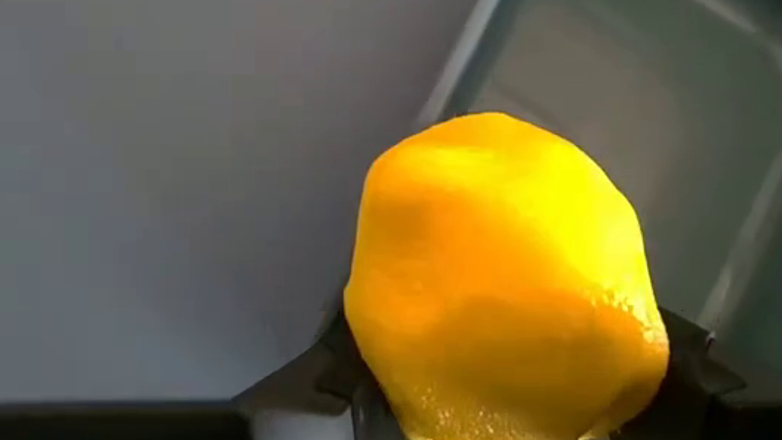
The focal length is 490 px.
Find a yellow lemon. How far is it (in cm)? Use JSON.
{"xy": [505, 289], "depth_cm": 6.9}
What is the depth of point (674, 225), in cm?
16.9
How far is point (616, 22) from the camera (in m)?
0.159
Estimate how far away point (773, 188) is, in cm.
16.9
